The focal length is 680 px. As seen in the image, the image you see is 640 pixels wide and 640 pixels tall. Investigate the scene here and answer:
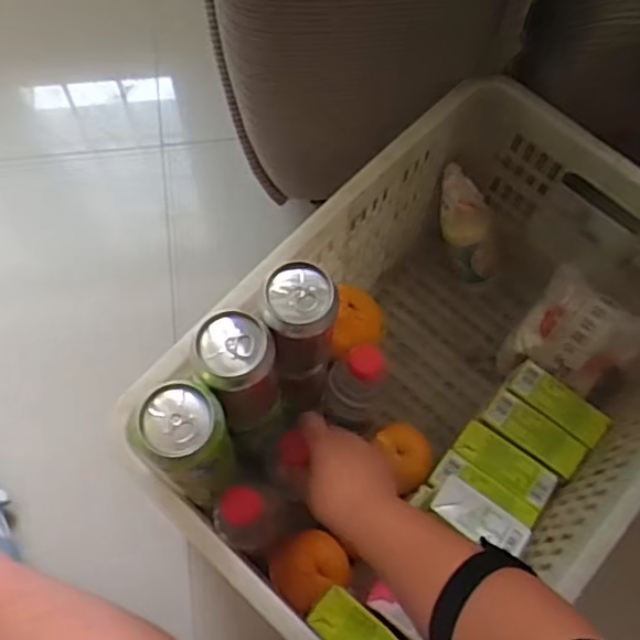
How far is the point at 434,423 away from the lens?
82.8cm

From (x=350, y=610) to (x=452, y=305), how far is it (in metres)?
0.45

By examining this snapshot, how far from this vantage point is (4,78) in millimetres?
1248

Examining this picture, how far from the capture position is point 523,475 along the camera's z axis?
2.214 feet

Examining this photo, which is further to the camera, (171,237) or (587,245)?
(171,237)

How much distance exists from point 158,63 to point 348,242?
0.62 meters

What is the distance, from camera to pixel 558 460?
0.71 metres

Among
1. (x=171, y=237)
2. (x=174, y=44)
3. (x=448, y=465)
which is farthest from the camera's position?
(x=174, y=44)

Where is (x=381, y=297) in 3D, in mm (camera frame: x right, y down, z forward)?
(82, -30, 919)

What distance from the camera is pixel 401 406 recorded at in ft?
2.74

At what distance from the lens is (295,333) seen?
21.33 inches

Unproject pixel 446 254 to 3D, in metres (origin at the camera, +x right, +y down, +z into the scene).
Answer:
(0.161, -0.083, 0.870)

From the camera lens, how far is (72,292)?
3.093 feet

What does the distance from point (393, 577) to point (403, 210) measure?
45.9cm

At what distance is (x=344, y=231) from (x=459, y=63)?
0.648 ft

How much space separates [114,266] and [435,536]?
0.66 m

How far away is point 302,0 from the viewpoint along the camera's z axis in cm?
59.3

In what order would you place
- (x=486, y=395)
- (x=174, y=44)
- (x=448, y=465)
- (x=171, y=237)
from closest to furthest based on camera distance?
(x=448, y=465), (x=486, y=395), (x=171, y=237), (x=174, y=44)

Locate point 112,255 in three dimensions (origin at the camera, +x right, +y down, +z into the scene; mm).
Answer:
(-292, -91, 961)

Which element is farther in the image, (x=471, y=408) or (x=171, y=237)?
(x=171, y=237)

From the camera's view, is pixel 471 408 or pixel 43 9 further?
pixel 43 9

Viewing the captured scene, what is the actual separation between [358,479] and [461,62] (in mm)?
417

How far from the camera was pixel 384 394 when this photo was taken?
838mm
